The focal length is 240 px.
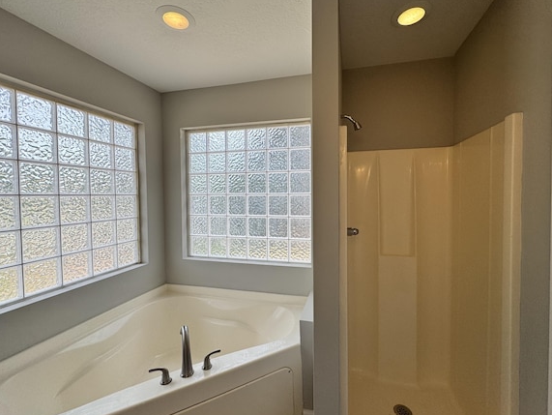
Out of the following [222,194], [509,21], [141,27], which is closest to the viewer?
[509,21]

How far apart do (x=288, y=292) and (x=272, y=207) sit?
785mm

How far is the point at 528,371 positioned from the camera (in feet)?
2.97

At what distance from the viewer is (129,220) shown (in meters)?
2.24

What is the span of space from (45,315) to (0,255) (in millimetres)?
443

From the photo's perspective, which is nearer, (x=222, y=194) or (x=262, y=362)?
(x=262, y=362)

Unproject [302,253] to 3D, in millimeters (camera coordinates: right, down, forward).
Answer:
(248, 424, 2170)

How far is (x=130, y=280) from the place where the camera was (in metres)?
2.14

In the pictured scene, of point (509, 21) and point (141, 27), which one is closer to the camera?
point (509, 21)

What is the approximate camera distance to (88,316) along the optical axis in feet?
5.94

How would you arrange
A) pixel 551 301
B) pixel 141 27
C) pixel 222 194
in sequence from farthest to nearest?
pixel 222 194 → pixel 141 27 → pixel 551 301

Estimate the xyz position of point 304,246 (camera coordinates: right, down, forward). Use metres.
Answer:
(0.27, 0.35, 2.17)

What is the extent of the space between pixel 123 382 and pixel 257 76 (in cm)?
263

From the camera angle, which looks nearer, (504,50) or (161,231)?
(504,50)

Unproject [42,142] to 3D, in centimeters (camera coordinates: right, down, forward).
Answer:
(-150, -42, 161)

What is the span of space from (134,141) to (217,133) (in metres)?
0.76

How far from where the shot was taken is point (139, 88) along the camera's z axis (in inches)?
86.7

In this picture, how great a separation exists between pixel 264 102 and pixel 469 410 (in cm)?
260

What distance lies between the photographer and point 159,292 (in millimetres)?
2397

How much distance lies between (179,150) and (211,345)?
6.12 ft

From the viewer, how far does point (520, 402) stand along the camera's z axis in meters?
0.95

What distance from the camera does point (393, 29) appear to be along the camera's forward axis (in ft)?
4.38

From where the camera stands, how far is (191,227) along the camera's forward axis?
2490mm
